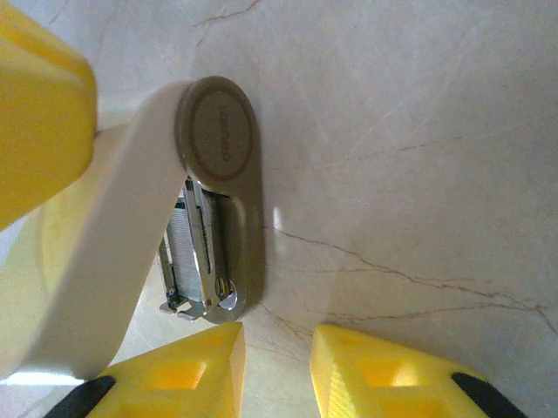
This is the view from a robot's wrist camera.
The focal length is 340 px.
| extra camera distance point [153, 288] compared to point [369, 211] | 0.048 m |
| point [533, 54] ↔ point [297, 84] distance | 0.045 m |
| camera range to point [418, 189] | 0.071 m |
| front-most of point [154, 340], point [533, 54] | Point [533, 54] |
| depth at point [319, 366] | 0.085 m |
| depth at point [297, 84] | 0.081 m |
